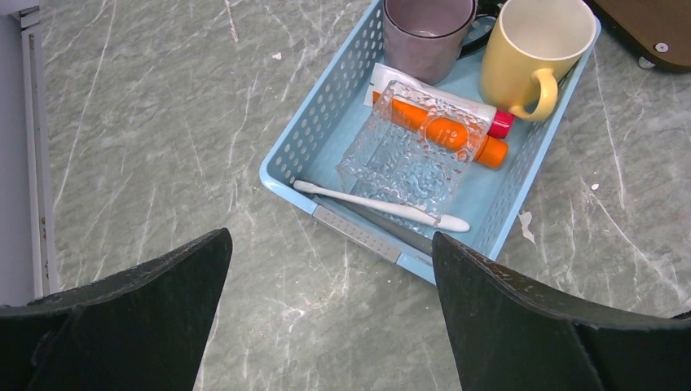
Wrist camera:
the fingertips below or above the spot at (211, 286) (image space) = above
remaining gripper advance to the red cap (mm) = 208
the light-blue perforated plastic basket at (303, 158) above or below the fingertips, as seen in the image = above
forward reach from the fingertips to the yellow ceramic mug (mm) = 245
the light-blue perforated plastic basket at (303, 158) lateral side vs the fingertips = left
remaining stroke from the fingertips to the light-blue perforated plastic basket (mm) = 180
